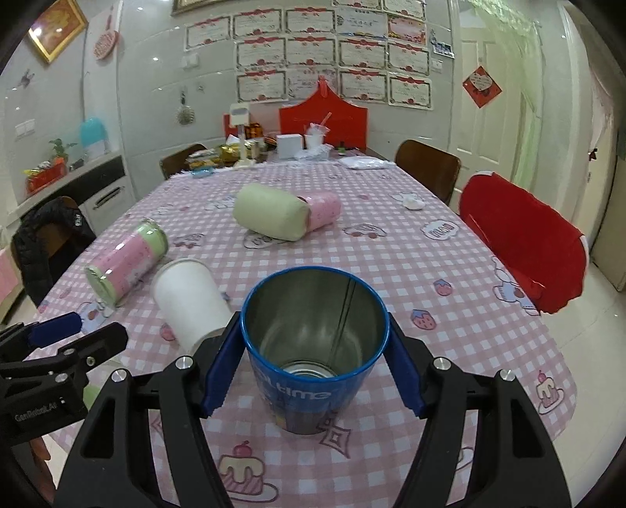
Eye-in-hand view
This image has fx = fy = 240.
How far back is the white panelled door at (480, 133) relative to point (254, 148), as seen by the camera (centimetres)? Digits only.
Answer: 70.9
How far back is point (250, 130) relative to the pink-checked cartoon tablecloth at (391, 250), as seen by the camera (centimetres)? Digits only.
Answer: 71.7
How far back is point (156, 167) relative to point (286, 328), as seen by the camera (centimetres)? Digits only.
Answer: 107.9
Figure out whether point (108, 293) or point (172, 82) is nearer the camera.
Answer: point (108, 293)
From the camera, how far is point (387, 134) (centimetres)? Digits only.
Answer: 119.9
